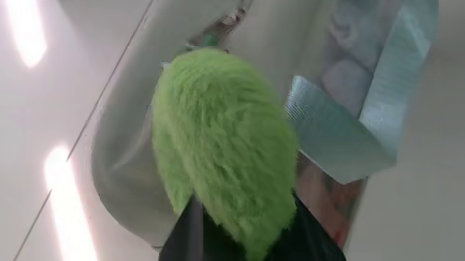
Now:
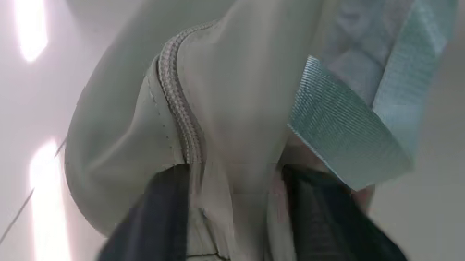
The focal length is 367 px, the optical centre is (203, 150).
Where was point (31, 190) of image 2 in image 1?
[49, 192]
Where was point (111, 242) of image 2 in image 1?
on the gripper
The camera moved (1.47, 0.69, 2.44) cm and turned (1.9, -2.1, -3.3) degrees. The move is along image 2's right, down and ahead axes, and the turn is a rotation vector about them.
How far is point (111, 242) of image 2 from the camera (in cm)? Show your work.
In image 1: it moves with the camera, so can't triangulate
Depth ≈ 7.4 cm
